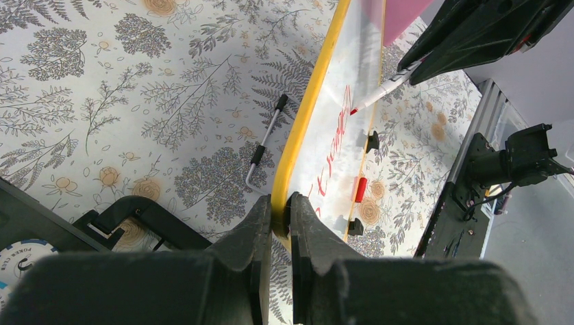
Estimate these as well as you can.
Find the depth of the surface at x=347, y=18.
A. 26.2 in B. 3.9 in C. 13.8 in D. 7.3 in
D
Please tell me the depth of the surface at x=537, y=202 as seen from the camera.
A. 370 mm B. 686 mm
B
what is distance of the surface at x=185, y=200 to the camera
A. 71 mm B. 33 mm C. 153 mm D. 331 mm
D
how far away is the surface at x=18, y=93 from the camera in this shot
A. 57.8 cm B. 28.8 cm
B
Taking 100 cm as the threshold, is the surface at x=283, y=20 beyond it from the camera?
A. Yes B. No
B
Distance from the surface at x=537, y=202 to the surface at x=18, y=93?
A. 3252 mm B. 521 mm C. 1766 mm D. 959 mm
D
